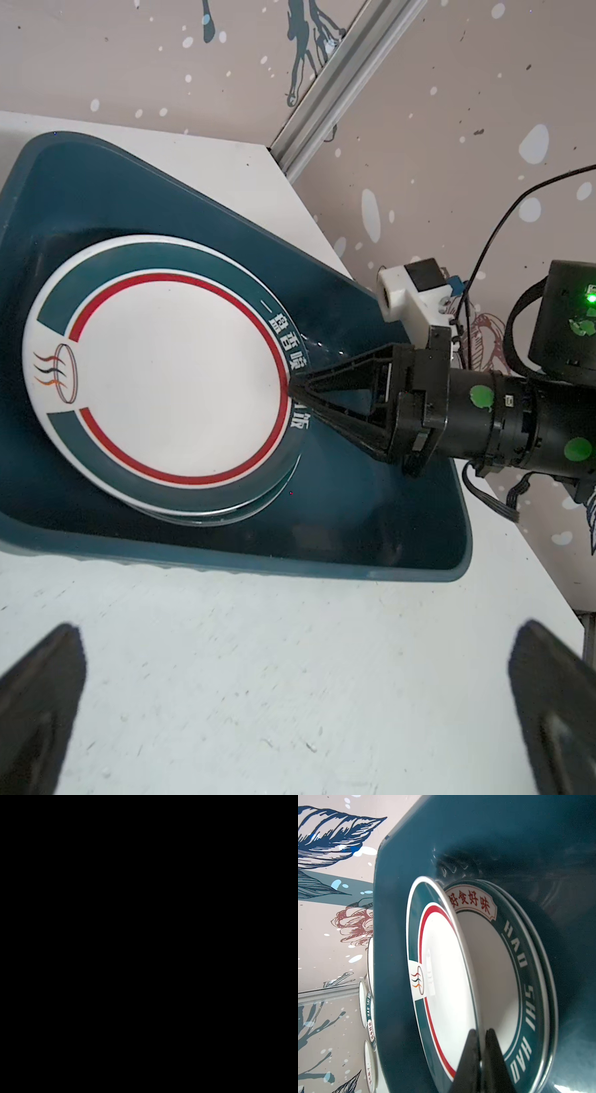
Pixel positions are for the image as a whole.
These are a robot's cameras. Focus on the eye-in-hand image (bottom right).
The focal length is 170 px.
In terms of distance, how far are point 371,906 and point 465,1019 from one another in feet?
1.330

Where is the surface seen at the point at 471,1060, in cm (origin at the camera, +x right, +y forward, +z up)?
(1.1, 7.0, -4.6)

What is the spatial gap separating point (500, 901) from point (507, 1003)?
64 mm

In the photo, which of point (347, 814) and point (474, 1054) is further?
point (347, 814)

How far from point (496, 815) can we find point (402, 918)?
179 mm

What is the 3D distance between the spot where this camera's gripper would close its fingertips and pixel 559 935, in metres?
0.077

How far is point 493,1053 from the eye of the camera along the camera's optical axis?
0.072 m

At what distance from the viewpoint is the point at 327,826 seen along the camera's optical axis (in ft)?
0.974

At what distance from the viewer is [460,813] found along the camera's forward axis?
0.098 m

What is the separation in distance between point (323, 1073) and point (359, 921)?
60.8 cm

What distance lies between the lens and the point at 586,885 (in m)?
0.081

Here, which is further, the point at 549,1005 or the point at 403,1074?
the point at 403,1074

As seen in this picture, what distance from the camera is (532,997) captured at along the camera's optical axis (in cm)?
8.7

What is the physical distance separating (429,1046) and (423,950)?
0.345 feet

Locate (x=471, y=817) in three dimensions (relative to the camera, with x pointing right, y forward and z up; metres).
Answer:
(0.015, 0.099, 0.071)

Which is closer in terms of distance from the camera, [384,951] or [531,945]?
[531,945]

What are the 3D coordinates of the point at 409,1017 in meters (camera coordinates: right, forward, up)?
(-0.051, 0.265, -0.101)

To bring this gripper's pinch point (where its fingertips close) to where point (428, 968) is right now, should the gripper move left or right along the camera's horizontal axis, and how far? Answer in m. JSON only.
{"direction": "left", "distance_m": 0.039}

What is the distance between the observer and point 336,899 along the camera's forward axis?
0.427 metres

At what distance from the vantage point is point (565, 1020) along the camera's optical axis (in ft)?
0.312

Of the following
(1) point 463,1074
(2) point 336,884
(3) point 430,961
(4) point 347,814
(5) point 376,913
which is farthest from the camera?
(2) point 336,884

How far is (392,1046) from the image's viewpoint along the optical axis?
0.243 metres

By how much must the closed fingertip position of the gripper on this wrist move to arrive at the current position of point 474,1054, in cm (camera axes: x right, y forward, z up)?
(-0.7, -2.0, 0.4)

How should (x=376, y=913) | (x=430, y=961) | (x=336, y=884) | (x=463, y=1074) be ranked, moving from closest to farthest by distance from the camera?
(x=463, y=1074) < (x=430, y=961) < (x=376, y=913) < (x=336, y=884)

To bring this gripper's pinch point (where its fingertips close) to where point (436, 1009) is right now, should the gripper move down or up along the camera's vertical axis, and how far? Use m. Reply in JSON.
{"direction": "down", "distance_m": 0.021}

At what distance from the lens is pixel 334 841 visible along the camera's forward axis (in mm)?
318
